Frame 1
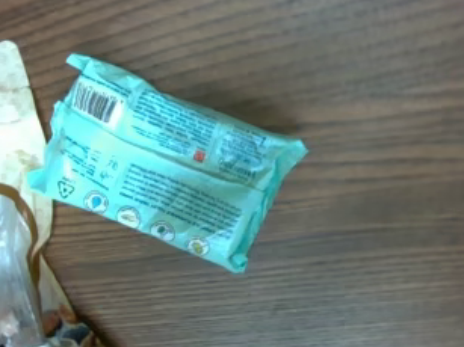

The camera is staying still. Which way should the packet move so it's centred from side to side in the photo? right
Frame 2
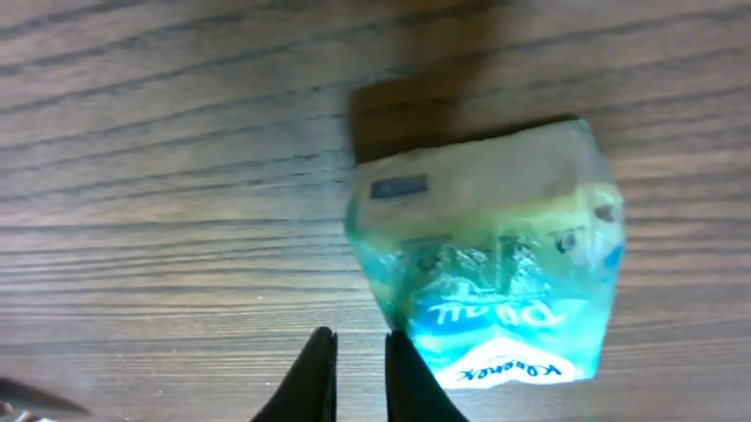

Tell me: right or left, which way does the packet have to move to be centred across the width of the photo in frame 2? left
